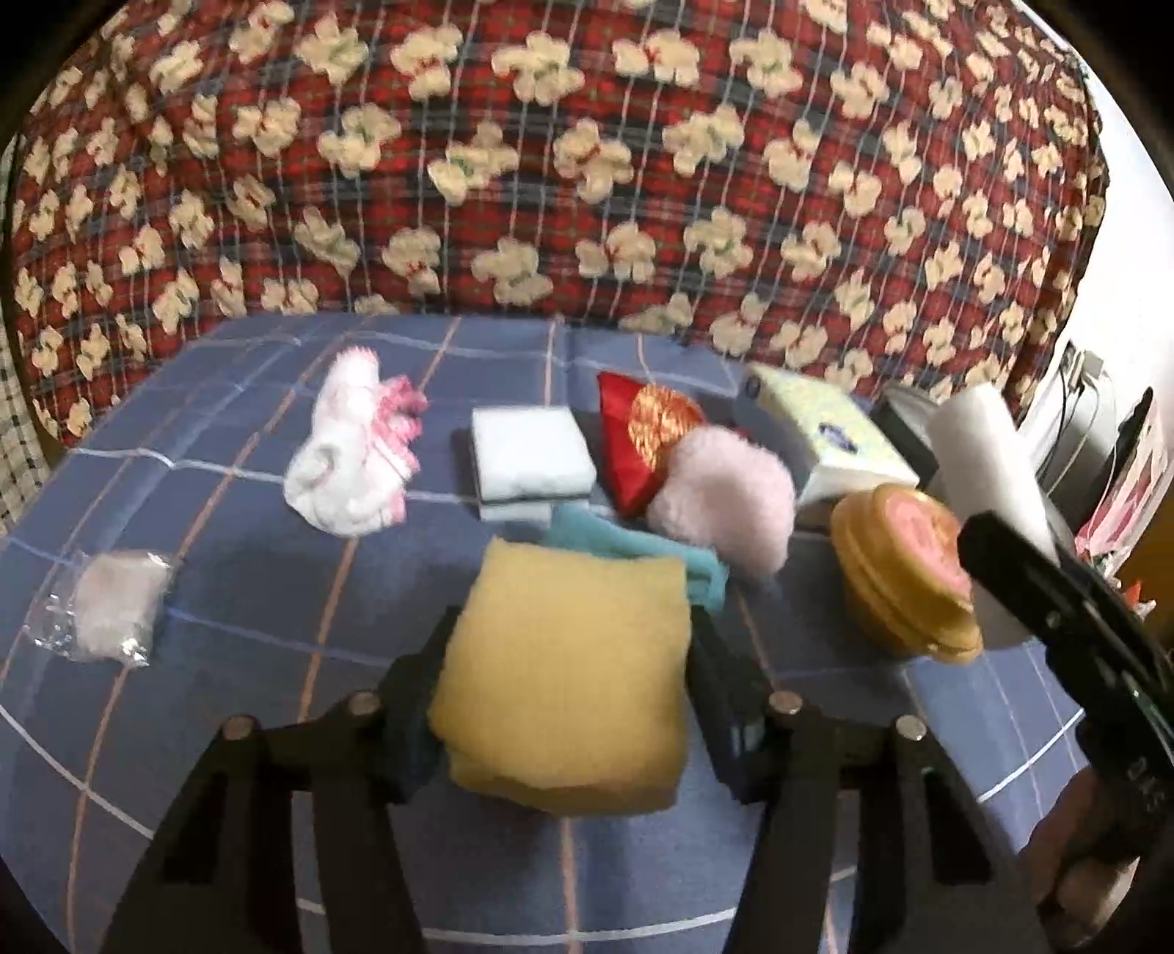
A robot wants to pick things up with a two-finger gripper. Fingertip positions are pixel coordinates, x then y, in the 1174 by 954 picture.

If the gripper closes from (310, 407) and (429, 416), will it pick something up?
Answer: Yes

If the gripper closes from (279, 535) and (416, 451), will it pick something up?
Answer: No

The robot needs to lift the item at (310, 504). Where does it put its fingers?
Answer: [[297, 447], [423, 446]]

